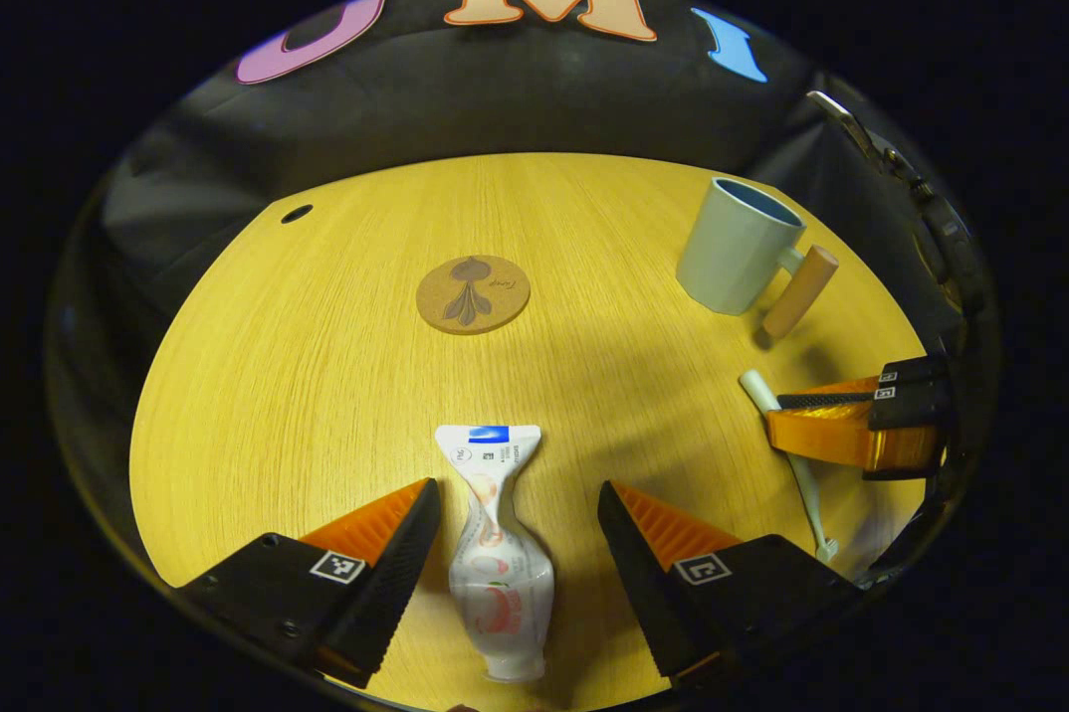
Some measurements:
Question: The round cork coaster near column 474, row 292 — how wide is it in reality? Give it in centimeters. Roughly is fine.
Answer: About 8 cm

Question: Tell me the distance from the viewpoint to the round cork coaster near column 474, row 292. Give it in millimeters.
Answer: About 218 mm

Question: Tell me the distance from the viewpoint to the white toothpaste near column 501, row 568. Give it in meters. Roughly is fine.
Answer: About 0.11 m

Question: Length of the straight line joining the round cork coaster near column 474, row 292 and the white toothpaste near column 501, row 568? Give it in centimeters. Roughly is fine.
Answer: About 19 cm

